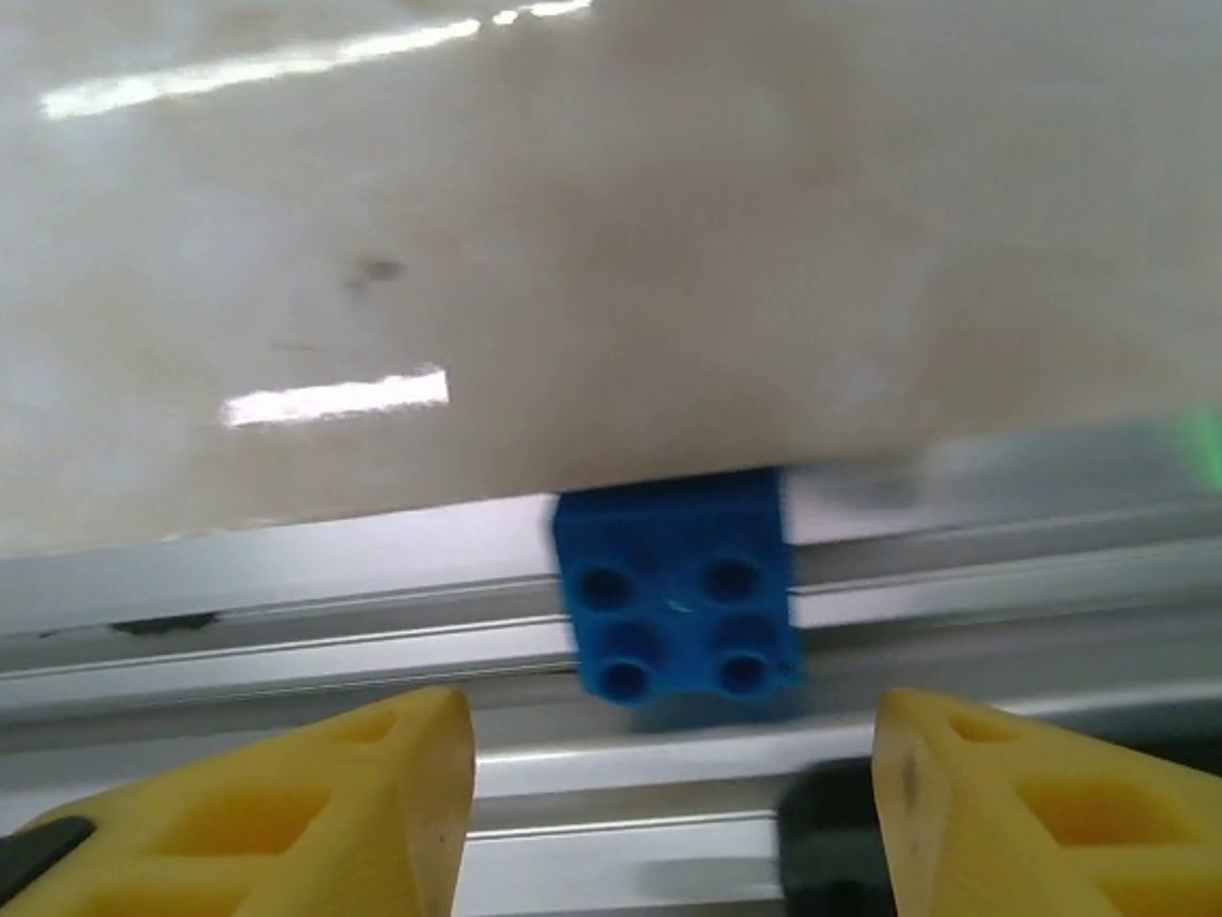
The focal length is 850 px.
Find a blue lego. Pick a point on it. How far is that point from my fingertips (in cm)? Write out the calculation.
Where the fingertips would meet: pixel (674, 729), depth ~ 9.3 cm
Blue lego: pixel (675, 568), depth ~ 10.9 cm
Forward = object depth - fingertip depth = 10.9 - 9.3 = 1.6 cm
Right of the fingertips ~ 0.0 cm
Down from the fingertips ~ -1.5 cm
Total distance = sqrt(forward**2 + right**2 + down**2) = sqrt(1.6**2 + 0.0**2 + (-1.5)**2) = 2.2 cm
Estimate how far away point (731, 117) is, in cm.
8.7
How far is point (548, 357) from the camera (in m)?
0.100
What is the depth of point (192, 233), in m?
0.095
